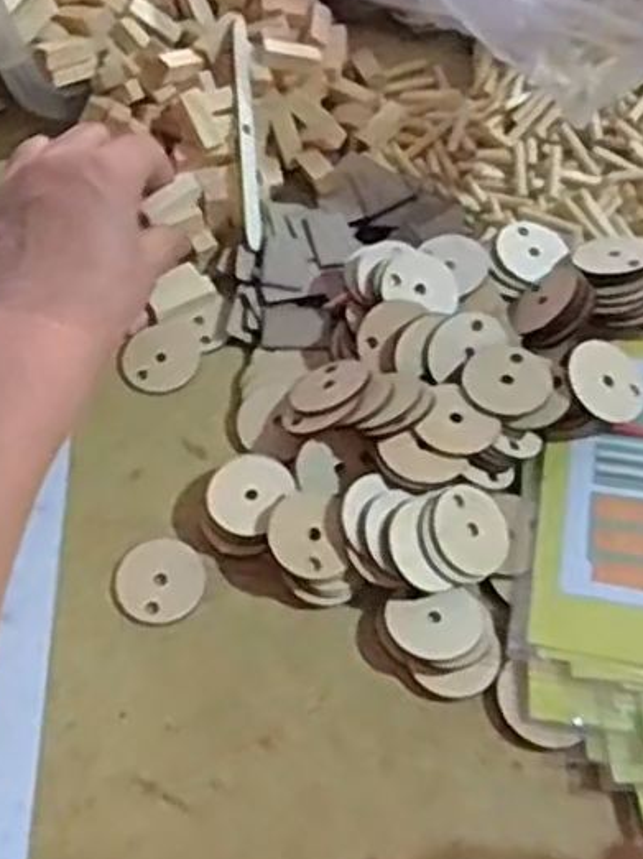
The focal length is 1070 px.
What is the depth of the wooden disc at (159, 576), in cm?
41.0
